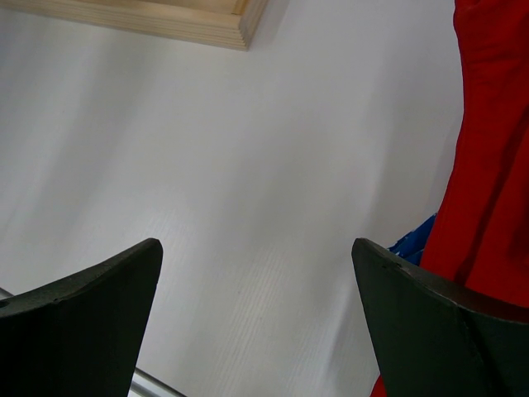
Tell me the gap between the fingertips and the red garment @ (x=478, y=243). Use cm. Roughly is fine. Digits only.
13
